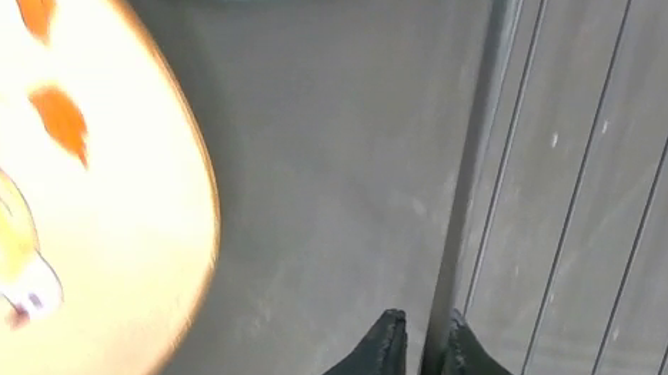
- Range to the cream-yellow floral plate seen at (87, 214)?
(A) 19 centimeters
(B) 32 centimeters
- (A)
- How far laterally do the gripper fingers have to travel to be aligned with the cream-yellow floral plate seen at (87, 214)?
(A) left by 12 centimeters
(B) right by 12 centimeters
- (A)
